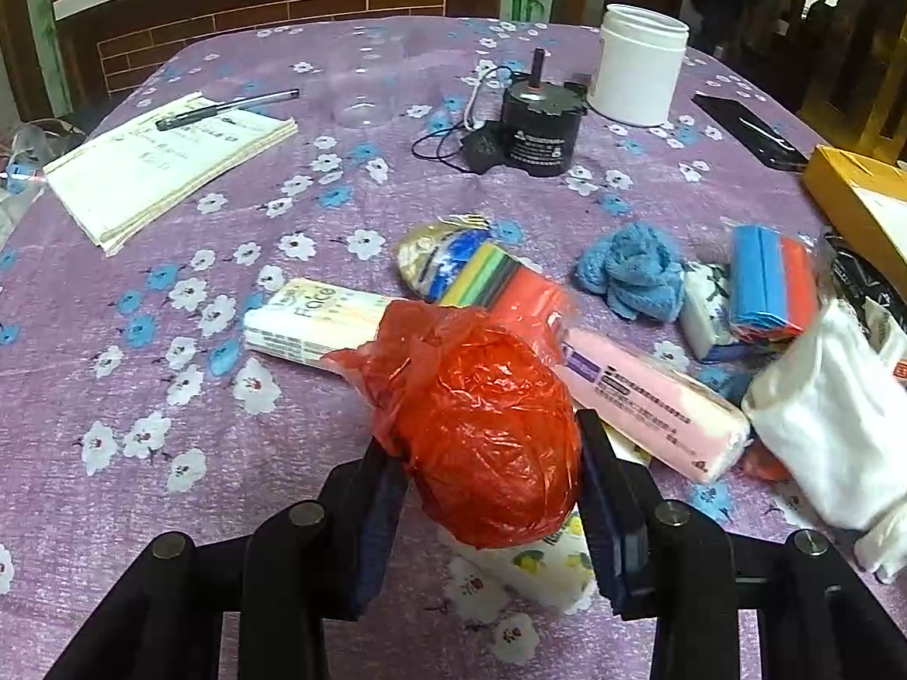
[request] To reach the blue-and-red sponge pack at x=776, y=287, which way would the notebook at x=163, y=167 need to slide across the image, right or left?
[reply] Right.
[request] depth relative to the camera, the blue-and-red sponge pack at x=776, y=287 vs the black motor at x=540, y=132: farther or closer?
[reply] Closer.
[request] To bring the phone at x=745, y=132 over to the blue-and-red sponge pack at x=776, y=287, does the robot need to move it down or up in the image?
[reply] Down.
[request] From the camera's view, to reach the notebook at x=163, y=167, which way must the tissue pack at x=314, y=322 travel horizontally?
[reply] Left.
